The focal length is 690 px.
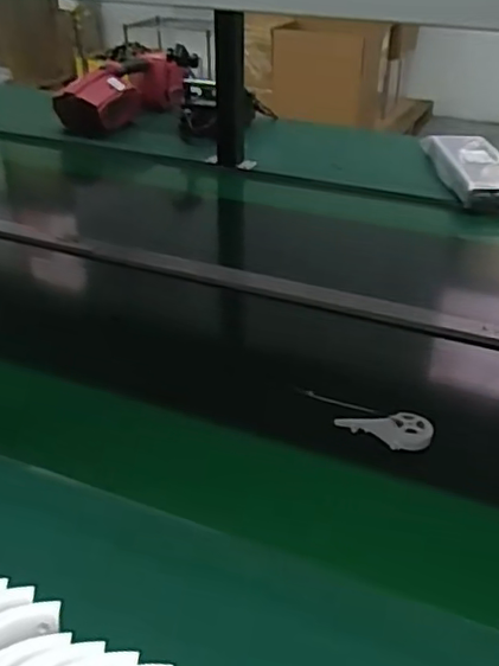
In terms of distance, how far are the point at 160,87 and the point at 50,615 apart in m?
1.400

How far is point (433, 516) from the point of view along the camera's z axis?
29.44 inches

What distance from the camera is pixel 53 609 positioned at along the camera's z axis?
466 mm

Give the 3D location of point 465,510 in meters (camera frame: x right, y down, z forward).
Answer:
(0.237, 0.194, 0.745)

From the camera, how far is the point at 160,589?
0.621m

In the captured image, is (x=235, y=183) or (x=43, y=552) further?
(x=235, y=183)

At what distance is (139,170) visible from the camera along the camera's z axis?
154.8 centimetres

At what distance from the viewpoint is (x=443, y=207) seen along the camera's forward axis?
1.197 meters

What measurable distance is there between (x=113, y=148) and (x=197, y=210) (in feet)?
0.862

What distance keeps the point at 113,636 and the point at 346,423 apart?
0.320 metres

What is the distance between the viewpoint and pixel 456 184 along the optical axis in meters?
1.184

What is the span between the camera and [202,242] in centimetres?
171.6

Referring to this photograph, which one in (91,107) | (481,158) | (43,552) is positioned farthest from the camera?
(91,107)

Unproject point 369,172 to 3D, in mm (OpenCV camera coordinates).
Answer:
(238, -320, 1352)

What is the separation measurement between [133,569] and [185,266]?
0.496 m

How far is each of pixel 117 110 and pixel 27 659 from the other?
1.321 m

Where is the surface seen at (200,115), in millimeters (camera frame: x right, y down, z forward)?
(-102, -459, 1445)

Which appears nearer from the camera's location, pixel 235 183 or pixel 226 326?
pixel 235 183

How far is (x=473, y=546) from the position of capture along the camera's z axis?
2.347 feet

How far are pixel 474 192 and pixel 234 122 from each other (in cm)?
46.0

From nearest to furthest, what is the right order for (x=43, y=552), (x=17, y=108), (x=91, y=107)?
1. (x=43, y=552)
2. (x=91, y=107)
3. (x=17, y=108)

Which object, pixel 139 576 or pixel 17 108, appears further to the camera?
pixel 17 108

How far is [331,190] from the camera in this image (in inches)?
51.43
